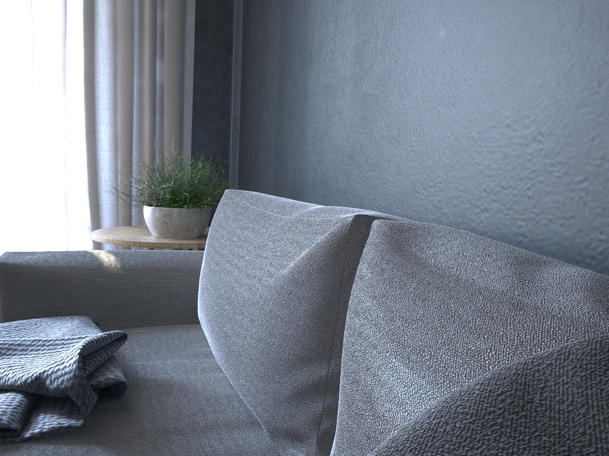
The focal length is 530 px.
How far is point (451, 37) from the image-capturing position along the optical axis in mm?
989

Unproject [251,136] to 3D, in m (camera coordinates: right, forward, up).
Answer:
(-0.25, 2.45, 0.47)

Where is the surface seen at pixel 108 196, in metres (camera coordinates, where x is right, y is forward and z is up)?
(-0.94, 2.52, 0.19)

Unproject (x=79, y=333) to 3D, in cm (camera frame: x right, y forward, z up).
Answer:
(-51, 121, -22)

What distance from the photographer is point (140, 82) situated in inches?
98.7

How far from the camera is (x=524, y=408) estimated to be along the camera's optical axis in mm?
266

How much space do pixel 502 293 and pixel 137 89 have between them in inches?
94.4

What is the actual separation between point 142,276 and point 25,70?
1.46 meters

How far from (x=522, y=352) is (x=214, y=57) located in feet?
8.90

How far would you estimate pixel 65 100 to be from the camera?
2.39m

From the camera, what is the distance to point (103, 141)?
2467 millimetres

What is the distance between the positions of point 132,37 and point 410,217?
74.0 inches

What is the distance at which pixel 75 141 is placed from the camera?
2413 millimetres

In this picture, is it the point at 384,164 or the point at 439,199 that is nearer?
the point at 439,199

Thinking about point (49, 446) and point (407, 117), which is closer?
point (49, 446)

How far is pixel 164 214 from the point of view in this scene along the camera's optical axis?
1793mm

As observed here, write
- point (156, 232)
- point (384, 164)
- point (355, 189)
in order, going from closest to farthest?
1. point (384, 164)
2. point (355, 189)
3. point (156, 232)

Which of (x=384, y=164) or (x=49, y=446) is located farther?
(x=384, y=164)

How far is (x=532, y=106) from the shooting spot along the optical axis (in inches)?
31.4

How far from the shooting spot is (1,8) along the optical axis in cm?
225

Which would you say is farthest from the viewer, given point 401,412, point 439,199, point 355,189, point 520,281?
point 355,189

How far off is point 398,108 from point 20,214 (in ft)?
6.43

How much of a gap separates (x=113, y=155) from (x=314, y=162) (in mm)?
1280
